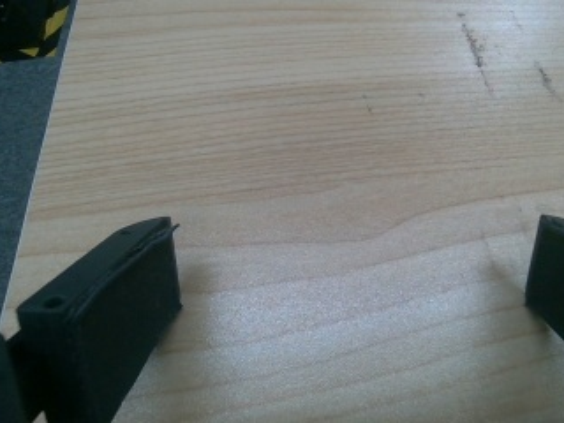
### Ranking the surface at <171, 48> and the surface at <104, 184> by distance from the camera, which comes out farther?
surface at <171, 48>

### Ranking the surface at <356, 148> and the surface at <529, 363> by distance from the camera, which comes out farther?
surface at <356, 148>

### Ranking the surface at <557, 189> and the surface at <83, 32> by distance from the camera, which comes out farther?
surface at <83, 32>

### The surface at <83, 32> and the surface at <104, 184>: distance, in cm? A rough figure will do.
7

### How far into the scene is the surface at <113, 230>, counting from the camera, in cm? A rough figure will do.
11

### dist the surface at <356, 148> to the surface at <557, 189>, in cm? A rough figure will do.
6

